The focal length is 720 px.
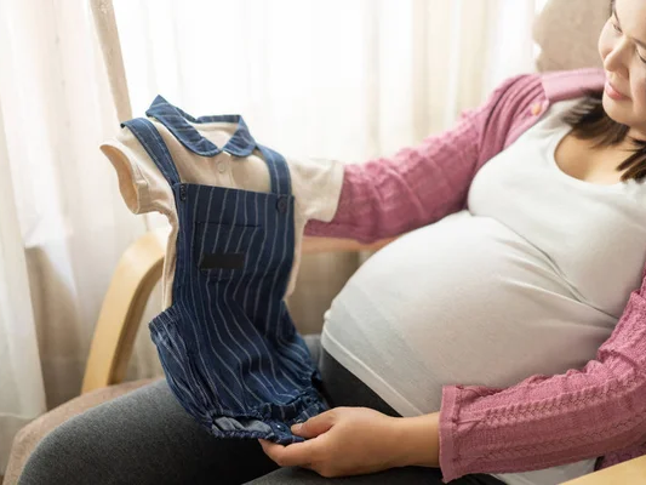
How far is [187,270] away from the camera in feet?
2.87

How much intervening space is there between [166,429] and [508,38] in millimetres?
905

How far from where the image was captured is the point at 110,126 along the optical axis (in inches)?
45.0

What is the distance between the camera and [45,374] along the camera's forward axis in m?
1.32

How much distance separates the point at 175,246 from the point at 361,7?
1.92 feet

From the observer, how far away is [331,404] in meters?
0.98

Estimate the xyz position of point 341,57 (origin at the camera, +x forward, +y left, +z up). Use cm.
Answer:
(124, -3, 32)

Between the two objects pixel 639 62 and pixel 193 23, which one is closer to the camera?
pixel 639 62

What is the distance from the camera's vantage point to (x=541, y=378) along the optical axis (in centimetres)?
84

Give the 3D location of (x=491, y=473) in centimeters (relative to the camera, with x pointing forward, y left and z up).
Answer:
(83, -19, -27)

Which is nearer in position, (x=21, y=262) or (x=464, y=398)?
(x=464, y=398)

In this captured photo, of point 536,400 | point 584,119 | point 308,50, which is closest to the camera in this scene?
point 536,400

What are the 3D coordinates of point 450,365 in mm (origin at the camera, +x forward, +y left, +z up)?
(873, -154, -149)

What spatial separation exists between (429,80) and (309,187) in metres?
0.45

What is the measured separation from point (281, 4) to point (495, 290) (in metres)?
0.59

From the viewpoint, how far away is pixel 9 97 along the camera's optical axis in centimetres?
108

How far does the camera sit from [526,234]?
94 cm

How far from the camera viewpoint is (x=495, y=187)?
1003mm

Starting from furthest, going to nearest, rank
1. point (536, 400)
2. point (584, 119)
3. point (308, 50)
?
point (308, 50) > point (584, 119) > point (536, 400)

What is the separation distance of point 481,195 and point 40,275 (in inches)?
29.4

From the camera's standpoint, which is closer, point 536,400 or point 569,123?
point 536,400

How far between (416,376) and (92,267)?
644 mm

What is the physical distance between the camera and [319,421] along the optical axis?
862 mm
